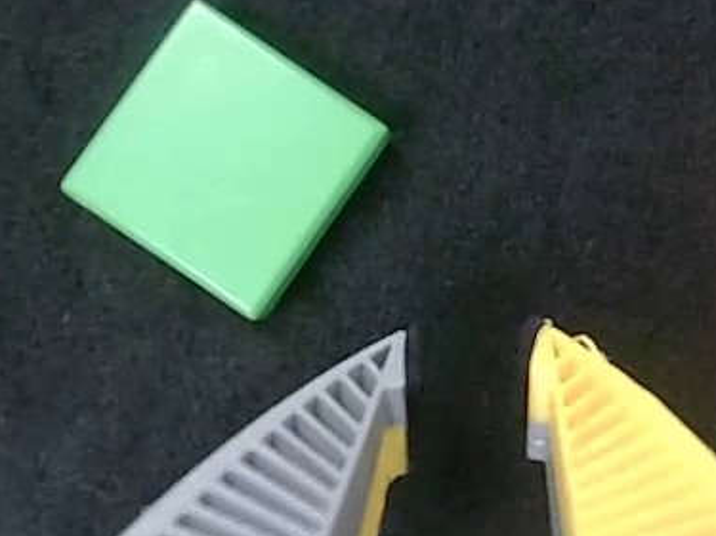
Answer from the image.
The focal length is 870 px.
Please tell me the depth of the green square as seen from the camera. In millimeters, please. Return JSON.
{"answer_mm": 127}
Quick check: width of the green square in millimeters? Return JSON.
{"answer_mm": 35}
